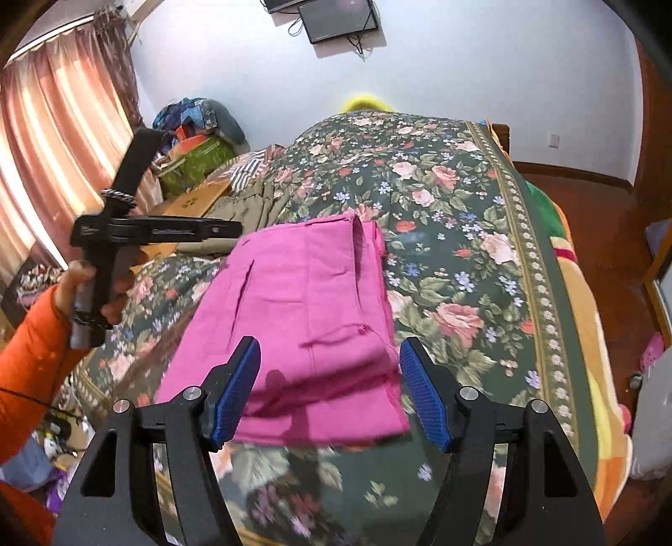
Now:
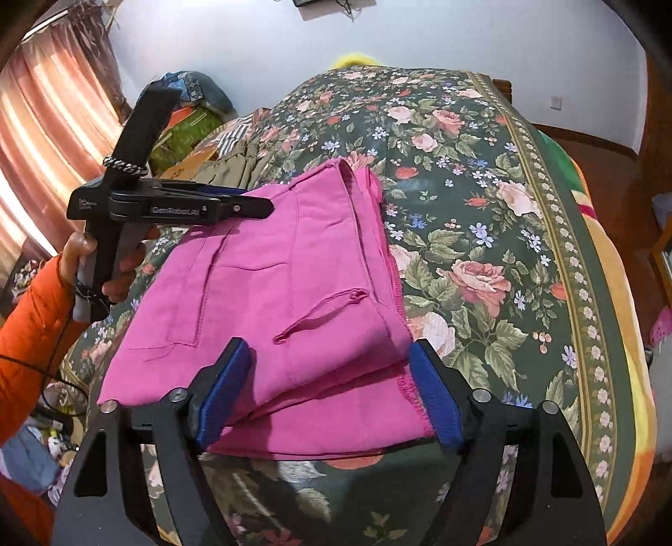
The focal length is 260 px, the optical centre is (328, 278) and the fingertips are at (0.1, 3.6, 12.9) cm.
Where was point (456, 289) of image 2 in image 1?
[438, 326]
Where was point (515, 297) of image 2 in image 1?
[486, 332]
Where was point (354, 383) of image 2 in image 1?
[354, 391]
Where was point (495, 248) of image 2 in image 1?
[474, 292]
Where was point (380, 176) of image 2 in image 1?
[383, 229]
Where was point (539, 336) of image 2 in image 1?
[506, 362]
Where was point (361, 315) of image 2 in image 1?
[360, 342]
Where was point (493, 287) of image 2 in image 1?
[468, 324]
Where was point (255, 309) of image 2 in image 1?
[277, 333]
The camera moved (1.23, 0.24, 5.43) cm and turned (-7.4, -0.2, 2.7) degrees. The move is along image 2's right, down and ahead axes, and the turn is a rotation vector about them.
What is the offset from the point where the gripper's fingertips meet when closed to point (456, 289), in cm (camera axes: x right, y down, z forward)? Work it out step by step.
In image 1: (438, 326)
Lens distortion: small
Without the rotation = (438, 326) rotated by (7.4, 0.2, -2.7) degrees = (439, 287)
Disparity in x = 439 - 456 = -17 px
Pixels from centre = 439 - 328 = 111 px
Depth = (focal length * move right - pixels from centre * move ahead) / disparity = (260 * 1.23 - 111 * 5.43) / (-17) = (319.8 - 602.73) / (-17) = -282.93 / (-17) = 16.6 cm
Right of the camera: about 9.0 cm
Down from the camera: about 0.8 cm
Offset = (right, down, depth) - fingertips = (9.0, 0.8, 16.6) - (0.1, 3.6, 12.9) = (8.9, -2.8, 3.7) cm
Between the fingers? no
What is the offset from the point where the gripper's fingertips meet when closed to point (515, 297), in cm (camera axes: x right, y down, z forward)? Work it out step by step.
In image 1: (486, 332)
Lens distortion: too large to triangulate
Estimated depth: about 15.4 cm
Right of the camera: about 13.7 cm
Down from the camera: about 1.4 cm
Offset = (right, down, depth) - fingertips = (13.7, 1.4, 15.4) - (0.1, 3.6, 12.9) = (13.6, -2.2, 2.5) cm
Between the fingers? no
